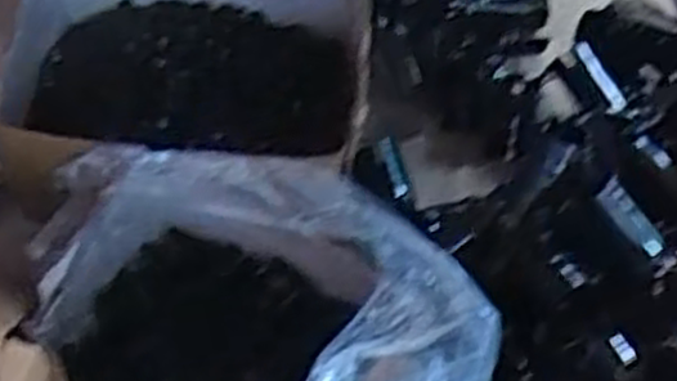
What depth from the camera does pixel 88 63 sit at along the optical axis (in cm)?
61.5

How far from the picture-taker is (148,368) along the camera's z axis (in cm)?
52.0

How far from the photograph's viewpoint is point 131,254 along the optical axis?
58.0 cm

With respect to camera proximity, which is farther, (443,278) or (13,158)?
(13,158)

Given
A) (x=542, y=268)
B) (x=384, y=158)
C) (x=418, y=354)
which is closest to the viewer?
(x=418, y=354)

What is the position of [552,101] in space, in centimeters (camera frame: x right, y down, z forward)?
(14.8, -6.1, 68.4)

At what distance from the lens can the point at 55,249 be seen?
1.789 feet

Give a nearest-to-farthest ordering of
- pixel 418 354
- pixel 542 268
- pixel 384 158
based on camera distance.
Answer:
pixel 418 354, pixel 542 268, pixel 384 158

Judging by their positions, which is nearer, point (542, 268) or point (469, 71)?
point (542, 268)

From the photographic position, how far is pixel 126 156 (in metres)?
0.51

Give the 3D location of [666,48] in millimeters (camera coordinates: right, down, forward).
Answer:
(211, -91, 644)

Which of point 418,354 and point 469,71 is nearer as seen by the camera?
point 418,354

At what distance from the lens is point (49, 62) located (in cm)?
61.4

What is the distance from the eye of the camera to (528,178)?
0.52 metres

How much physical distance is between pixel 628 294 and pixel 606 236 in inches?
1.33

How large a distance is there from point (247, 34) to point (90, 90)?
0.11 m

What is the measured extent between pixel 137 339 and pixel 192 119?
140 mm

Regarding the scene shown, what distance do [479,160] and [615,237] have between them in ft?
0.42

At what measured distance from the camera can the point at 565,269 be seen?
0.50 metres

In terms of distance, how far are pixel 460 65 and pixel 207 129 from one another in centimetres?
17.0

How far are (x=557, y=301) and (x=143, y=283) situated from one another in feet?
0.77

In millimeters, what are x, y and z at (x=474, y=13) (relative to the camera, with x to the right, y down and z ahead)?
(90, -117, 660)

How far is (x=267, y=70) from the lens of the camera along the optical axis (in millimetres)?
619
